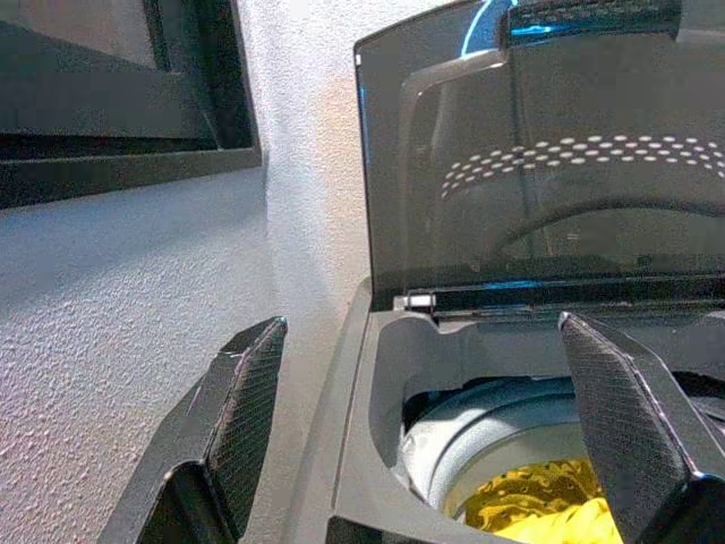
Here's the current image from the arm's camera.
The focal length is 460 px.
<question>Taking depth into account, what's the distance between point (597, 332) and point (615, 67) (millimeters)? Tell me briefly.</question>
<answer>The actual distance between point (597, 332) and point (615, 67) is close to 397 millimeters.</answer>
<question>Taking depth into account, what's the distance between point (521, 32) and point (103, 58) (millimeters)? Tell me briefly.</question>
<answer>The actual distance between point (521, 32) and point (103, 58) is close to 343 millimeters.</answer>
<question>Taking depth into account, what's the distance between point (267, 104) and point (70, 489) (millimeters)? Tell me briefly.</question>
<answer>The actual distance between point (267, 104) and point (70, 489) is close to 491 millimeters.</answer>
